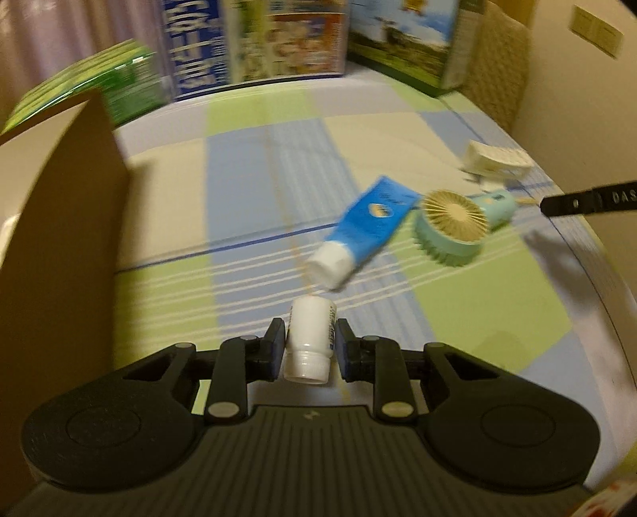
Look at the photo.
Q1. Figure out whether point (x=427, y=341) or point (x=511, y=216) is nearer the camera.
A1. point (x=427, y=341)

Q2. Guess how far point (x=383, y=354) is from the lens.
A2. 3.5 in

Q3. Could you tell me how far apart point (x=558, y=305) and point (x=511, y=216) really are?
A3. 4.0 in

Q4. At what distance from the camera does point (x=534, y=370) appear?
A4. 6.8 in

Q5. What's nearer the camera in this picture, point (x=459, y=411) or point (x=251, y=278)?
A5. point (x=459, y=411)

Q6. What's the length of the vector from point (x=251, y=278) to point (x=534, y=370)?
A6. 9.4 in

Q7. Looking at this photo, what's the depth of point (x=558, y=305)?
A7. 8.1 in

